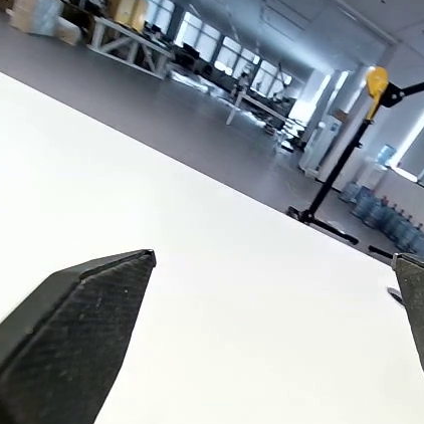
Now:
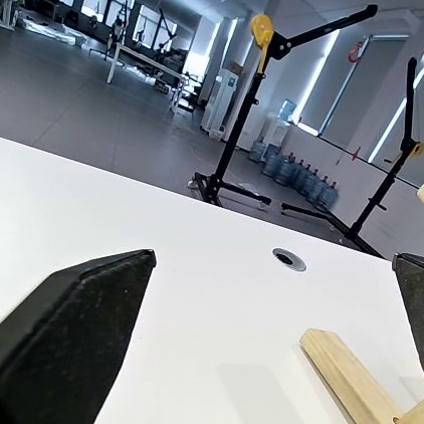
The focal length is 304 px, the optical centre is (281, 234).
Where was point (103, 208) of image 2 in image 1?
[251, 230]
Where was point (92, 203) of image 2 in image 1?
[243, 225]
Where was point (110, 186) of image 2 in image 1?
[253, 212]
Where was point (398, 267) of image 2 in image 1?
on the gripper
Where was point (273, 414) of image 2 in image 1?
out of view
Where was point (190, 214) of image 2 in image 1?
[314, 245]
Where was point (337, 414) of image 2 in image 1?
out of view
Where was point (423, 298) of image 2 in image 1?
on the gripper
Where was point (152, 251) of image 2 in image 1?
on the gripper
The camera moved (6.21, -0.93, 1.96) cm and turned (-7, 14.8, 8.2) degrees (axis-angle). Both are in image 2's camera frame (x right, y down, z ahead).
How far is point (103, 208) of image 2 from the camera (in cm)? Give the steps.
Same point in image 1: (251, 230)
Lens distortion: small
Without the rotation = (251, 230) rotated by (7, -14.8, -8.2) degrees = (164, 202)
Shift in x = 164 - 103 = 61 px
Pixels from centre = 164 - 281 = -117 px
Depth = (focal length * move right - pixels from centre * move ahead) / shift = (304 * 6.21 - (-117) * 1.96) / 61 = (1887.84 - (-229.32)) / 61 = 2117.16 / 61 = 34.7 cm
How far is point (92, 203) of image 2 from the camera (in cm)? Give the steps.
Same point in image 1: (243, 225)
Lens distortion: small
Without the rotation = (243, 225) rotated by (7, -14.8, -8.2) degrees = (154, 197)
Shift in x = 154 - 92 = 62 px
Pixels from centre = 154 - 281 = -127 px
Depth = (focal length * move right - pixels from centre * move ahead) / shift = (304 * 6.21 - (-127) * 1.96) / 62 = (1887.84 - (-248.92)) / 62 = 2136.76 / 62 = 34.5 cm
